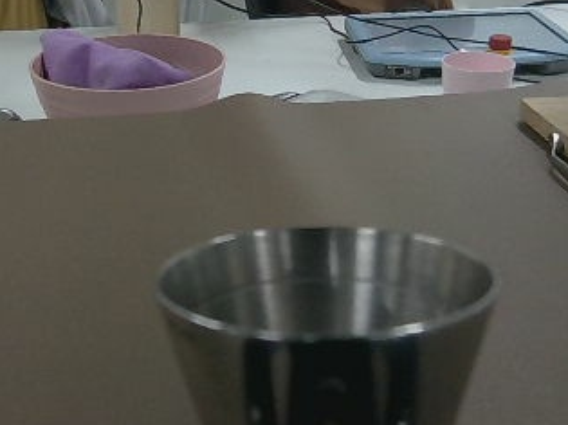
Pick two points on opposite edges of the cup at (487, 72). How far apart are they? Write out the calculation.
Actual size ≈ 7.0 cm
Endpoints: (442, 72), (513, 72)
Size in the image = 513 − 442 = 71 px
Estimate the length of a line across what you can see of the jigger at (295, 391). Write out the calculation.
Actual size ≈ 5.2 cm
Endpoints: (190, 391), (462, 391)
Size in the image = 462 − 190 = 272 px
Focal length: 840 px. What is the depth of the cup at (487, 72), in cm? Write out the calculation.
Depth = focal length × actual size ÷ size in the image = 840 × 7.0 ÷ 71 = 82.8 cm
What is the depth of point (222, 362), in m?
0.149
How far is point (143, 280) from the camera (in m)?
0.449
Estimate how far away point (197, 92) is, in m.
0.774
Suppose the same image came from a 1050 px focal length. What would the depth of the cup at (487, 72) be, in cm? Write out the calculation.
Depth = focal length × actual size ÷ size in the image = 1050 × 7.0 ÷ 71 = 103.5 cm
